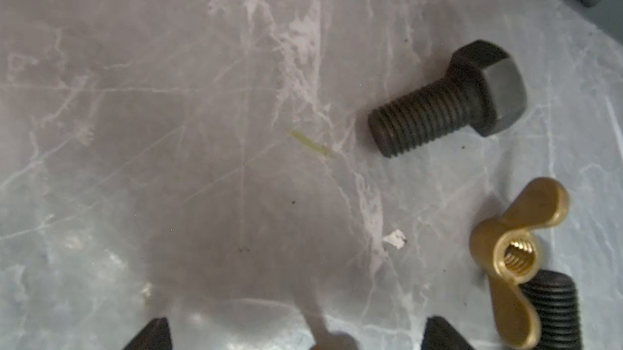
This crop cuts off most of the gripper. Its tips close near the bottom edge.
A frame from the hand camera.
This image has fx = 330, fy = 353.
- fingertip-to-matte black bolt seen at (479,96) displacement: right 0.053m, up 0.058m, forward 0.028m
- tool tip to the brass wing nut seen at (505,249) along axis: 0.025m
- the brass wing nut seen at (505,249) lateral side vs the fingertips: right
